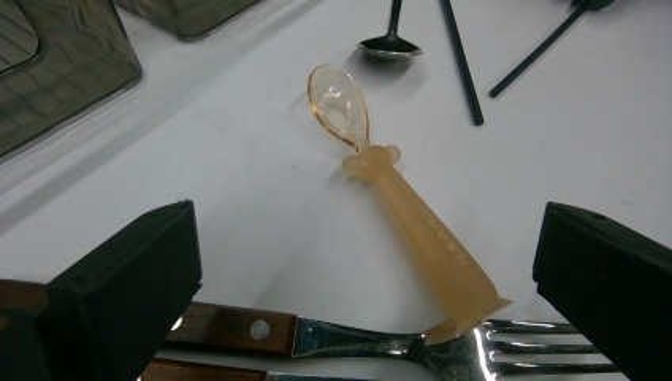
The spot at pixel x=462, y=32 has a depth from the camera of 22 centimetres.
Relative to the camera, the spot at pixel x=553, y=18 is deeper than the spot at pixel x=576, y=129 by 6 centimetres.
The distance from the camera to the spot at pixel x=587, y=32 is 23 centimetres.
